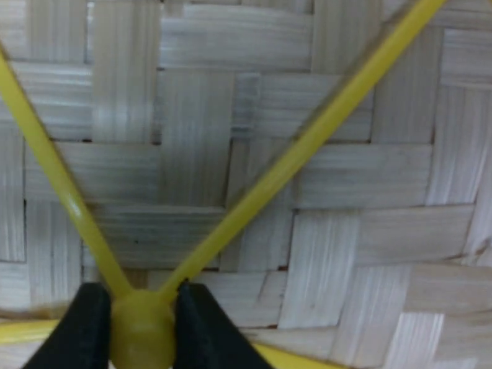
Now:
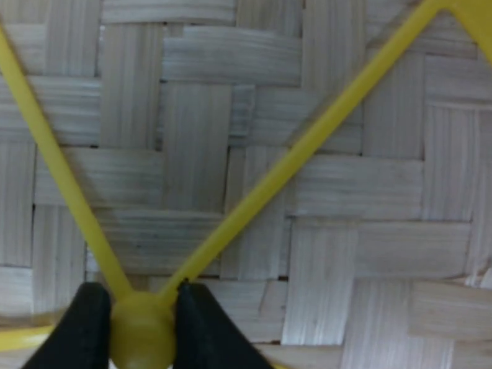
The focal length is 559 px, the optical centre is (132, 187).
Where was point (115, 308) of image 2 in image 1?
on the gripper
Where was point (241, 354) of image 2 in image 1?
on the gripper
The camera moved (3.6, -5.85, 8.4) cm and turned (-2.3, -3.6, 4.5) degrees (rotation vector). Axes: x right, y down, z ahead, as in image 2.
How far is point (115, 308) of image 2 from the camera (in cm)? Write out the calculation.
In image 1: it moves with the camera, so can't triangulate
Depth ≈ 11.3 cm
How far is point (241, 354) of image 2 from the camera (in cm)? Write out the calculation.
In image 1: it moves with the camera, so can't triangulate
Depth ≈ 8.7 cm
